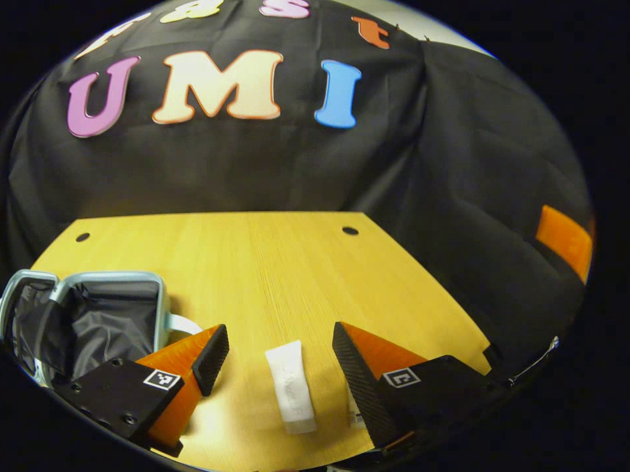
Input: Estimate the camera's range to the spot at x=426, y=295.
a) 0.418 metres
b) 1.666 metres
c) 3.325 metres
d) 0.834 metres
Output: a
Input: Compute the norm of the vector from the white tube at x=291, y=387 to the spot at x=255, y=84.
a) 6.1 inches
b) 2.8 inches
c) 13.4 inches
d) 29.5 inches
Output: d
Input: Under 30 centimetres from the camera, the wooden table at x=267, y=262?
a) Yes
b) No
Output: b
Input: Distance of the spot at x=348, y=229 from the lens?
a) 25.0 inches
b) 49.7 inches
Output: a
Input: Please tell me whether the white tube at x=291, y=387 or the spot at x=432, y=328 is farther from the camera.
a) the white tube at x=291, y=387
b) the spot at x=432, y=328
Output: b
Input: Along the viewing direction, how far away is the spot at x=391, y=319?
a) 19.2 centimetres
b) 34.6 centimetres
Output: b
